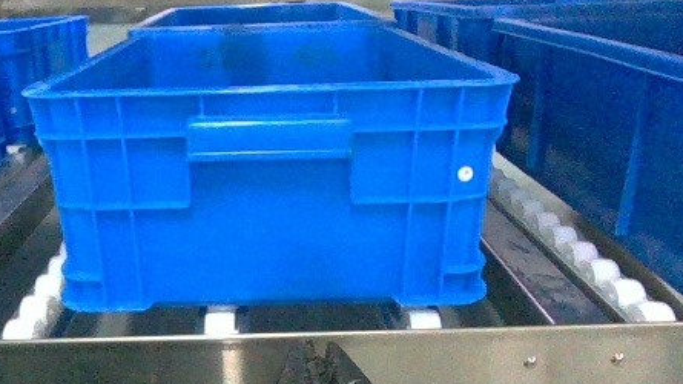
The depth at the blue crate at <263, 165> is 0.407 m.
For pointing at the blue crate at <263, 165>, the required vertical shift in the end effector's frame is down.
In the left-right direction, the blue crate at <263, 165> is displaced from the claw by 0.005 m to the left.
